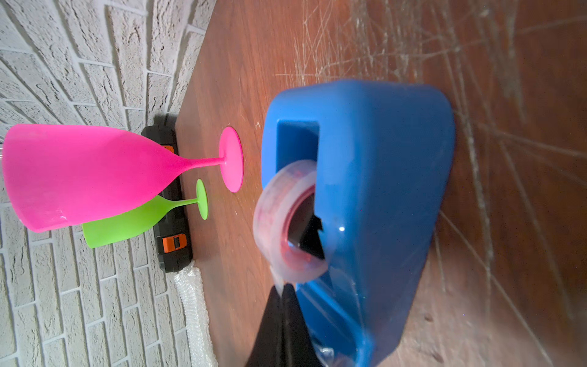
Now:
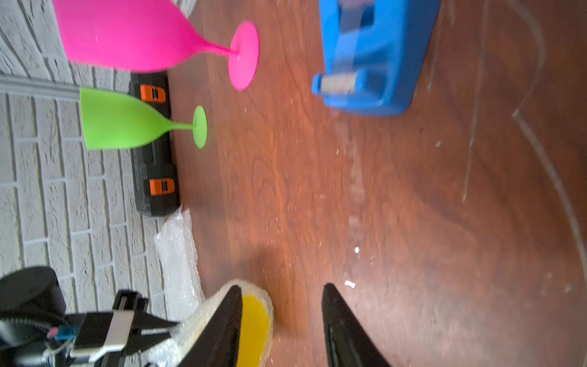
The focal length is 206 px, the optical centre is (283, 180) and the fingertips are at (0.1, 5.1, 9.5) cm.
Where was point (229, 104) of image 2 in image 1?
[223, 200]
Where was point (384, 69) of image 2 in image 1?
[354, 356]
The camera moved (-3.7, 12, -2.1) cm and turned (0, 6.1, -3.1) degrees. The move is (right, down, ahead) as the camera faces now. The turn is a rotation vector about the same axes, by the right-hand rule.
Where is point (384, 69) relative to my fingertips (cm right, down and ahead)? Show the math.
In image 1: (354, 356)
Lens distortion: small
Without the rotation = (354, 356) rotated by (0, -6.1, 3.1) degrees = (321, 354)
Disparity in y = 354 - 69 = 285 px
Pixels from centre = 354 - 180 = 174 px
Depth = (focal length · move down - pixels from centre · move ahead) / disparity = (206 · 12 - 174 · (-2.1)) / 285 = (2472 - (-365.4)) / 285 = 2837.4 / 285 = 10.0 cm
Right of the camera ≈ 4.9 cm
Down from the camera ≈ -5.0 cm
From the fingertips = (right, down, depth) - fingertips = (4.9, -5.0, 10.0) - (0.1, 5.1, 9.5) = (4.8, -10.1, 0.5) cm
Between the fingers? no
